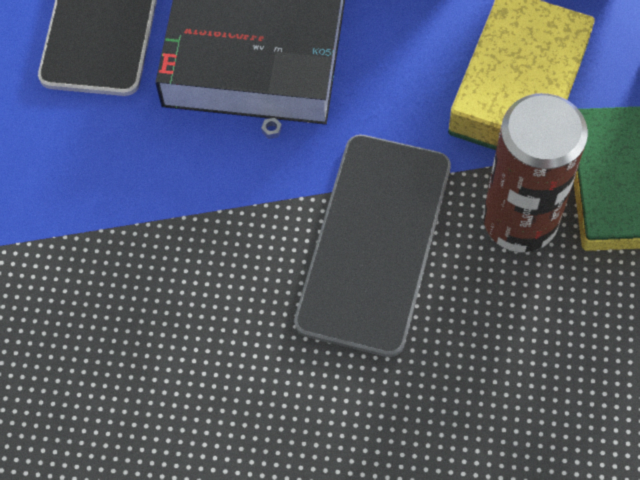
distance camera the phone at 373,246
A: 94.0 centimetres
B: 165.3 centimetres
A: 94.0 centimetres
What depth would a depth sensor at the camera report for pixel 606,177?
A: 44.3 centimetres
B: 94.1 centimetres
B: 94.1 centimetres
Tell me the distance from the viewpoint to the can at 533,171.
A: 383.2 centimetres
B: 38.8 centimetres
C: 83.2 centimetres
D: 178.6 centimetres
C: 83.2 centimetres
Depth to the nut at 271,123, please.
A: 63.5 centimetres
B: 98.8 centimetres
B: 98.8 centimetres
